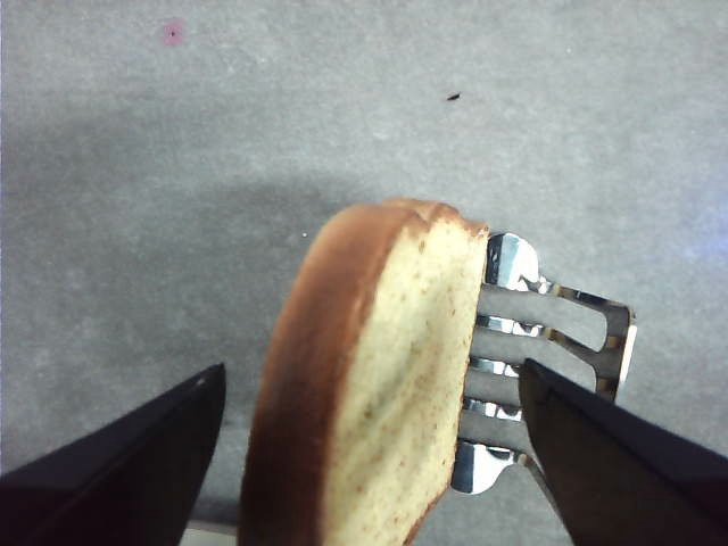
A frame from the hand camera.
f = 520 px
(1) Give the distance from the end effector fingertips to the bread located at (353, 446). (Unit: m) Just the number.
Solution: 0.029
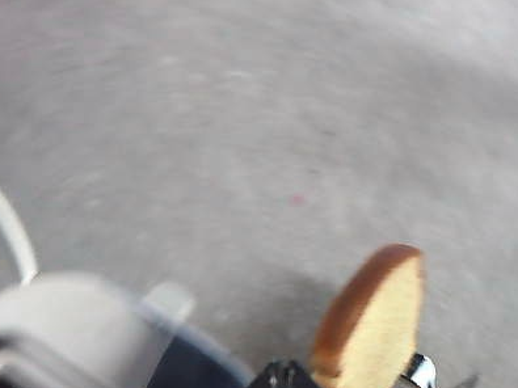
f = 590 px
(2) Give the distance from the end effector fingertips to the bread located at (365, 344). (Unit: m) Just the number.
Solution: 0.215
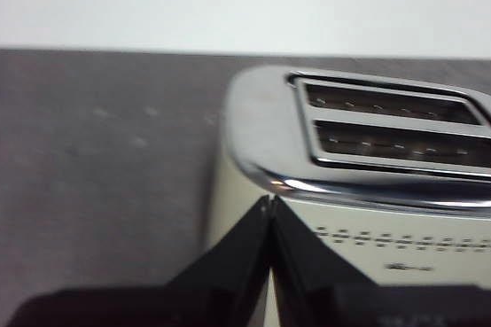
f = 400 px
(3) Give the distance from the end effector fingertips to the toaster located at (416, 177). (Unit: m) Just the number.
Solution: 0.135
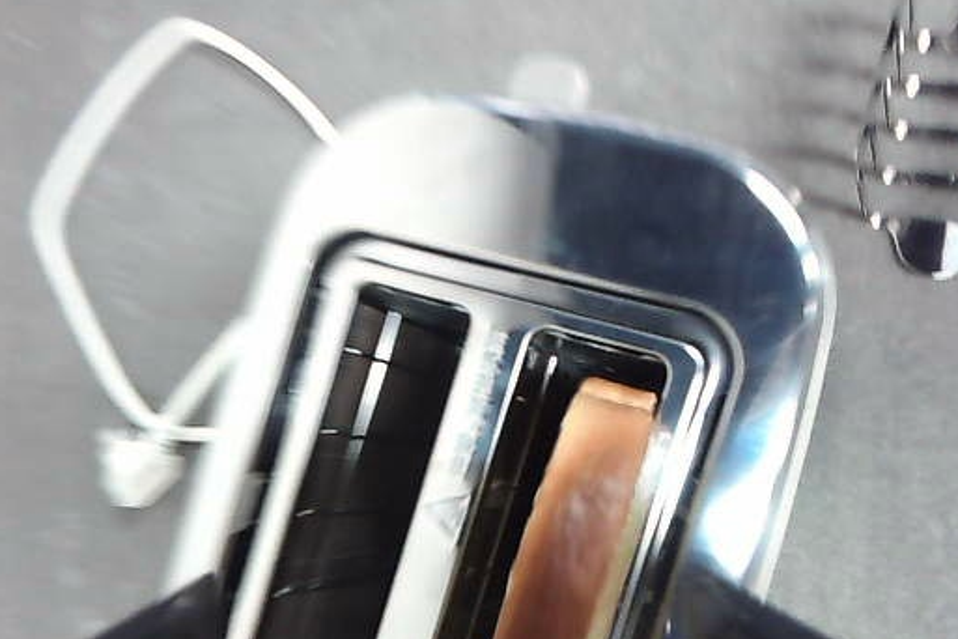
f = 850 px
(4) Give the distance from the end effector fingertips to the bread located at (574, 559). (Unit: m) Just the number.
Solution: 0.078
